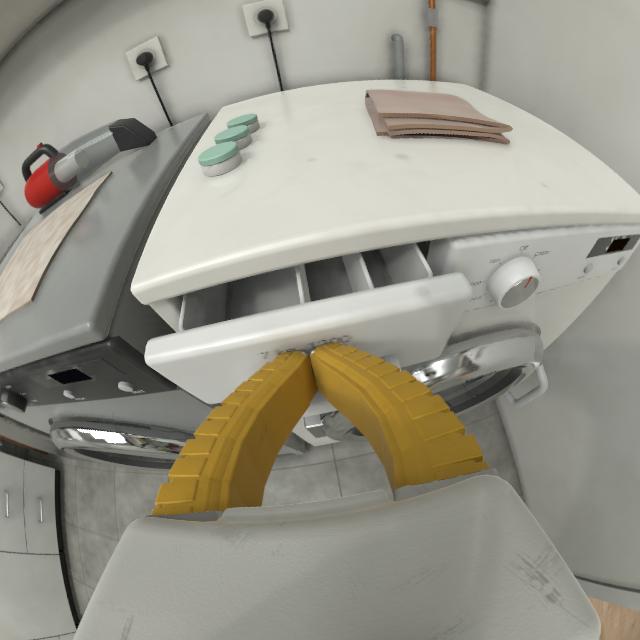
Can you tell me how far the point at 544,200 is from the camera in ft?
0.49

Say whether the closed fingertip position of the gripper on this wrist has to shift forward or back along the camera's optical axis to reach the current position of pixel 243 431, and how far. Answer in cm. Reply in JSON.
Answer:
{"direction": "back", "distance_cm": 7.3}

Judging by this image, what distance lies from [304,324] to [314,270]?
0.14m

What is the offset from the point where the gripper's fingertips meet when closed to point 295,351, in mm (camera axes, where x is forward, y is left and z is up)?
(-8, 10, 11)

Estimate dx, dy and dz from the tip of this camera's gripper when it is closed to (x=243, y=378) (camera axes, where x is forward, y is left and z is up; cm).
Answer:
(2.0, 5.0, -1.2)

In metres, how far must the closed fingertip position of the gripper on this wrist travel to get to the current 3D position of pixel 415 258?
0.10

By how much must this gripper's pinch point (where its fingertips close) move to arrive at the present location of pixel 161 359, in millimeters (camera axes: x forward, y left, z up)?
(-16, 94, 5)

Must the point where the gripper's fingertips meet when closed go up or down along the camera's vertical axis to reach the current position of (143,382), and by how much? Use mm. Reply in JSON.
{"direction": "down", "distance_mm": 28}

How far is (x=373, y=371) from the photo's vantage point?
11.3 cm

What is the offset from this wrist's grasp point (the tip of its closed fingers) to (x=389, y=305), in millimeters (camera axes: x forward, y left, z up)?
(-19, -42, 38)

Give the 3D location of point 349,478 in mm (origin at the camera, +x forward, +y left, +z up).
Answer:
(788, -96, -517)

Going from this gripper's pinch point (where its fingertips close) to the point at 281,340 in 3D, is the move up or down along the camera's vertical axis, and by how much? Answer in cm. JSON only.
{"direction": "up", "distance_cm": 1.8}

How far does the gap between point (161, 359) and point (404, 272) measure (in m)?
0.19

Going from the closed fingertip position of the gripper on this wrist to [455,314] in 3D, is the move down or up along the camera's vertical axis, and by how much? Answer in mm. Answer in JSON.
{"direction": "up", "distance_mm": 33}

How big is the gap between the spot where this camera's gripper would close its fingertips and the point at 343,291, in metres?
0.11

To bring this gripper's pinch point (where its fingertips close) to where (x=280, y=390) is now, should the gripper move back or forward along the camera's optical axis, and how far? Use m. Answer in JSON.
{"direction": "back", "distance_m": 0.042}

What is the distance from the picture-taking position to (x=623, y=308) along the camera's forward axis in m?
0.28

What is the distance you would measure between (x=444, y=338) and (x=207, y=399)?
196 mm

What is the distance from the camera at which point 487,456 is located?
74.2 centimetres

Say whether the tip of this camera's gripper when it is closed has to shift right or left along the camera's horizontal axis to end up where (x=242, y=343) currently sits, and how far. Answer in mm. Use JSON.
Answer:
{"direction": "left", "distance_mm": 39}
